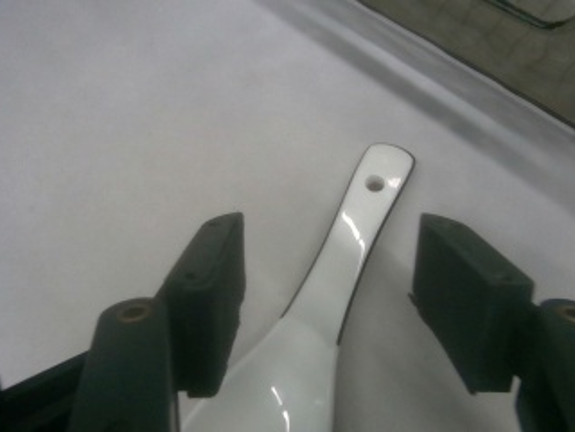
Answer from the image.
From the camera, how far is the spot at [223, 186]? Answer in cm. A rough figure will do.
It's roughly 15 centimeters from the lens.

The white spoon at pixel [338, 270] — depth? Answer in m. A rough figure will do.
Maybe 0.12 meters.

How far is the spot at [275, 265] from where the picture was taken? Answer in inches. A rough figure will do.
Approximately 5 inches.

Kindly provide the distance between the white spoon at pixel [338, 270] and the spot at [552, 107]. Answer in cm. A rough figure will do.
Close to 9 centimeters.

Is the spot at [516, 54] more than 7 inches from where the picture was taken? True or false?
false

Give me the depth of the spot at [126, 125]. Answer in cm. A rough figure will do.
Roughly 16 centimeters from the viewpoint.

